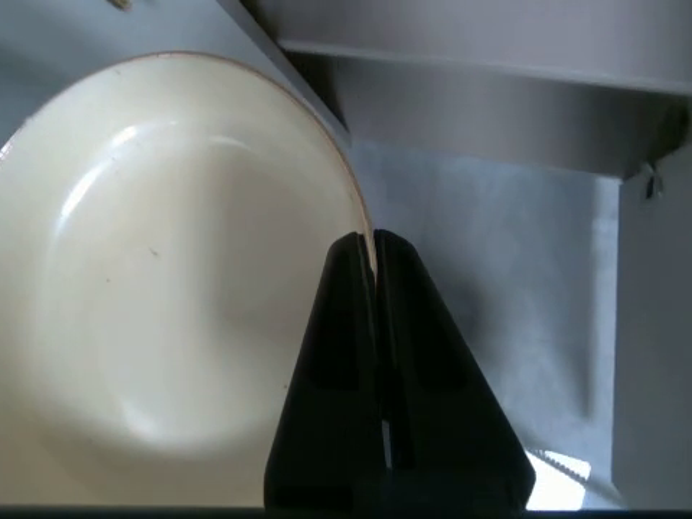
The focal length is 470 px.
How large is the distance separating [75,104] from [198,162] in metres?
0.045

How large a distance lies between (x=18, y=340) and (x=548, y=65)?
1.370ft

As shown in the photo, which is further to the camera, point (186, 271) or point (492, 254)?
point (492, 254)

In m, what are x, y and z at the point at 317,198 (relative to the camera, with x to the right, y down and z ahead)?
(-0.009, -0.020, 0.151)

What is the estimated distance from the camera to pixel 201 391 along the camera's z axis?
0.543 feet

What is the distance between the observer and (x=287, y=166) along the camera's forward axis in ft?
0.510

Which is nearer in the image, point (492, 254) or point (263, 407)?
point (263, 407)

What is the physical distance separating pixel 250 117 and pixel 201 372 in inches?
3.56

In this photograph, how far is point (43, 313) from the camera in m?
0.170

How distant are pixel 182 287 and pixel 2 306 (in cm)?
6.3

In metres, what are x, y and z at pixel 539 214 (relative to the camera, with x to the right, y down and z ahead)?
(0.309, -0.072, 0.755)

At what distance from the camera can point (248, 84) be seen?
0.483 ft

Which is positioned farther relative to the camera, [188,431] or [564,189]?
[564,189]

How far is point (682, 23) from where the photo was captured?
0.374 metres

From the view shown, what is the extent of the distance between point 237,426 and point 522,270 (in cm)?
68.9

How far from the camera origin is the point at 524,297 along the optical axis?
2.516 feet

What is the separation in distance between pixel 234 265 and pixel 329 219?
0.132 ft

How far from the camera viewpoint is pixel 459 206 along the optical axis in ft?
2.610

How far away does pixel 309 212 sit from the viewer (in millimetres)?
153

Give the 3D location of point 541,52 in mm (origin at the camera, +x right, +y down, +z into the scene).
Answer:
(166, -176, 401)

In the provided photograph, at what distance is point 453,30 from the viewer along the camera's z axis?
0.422 metres
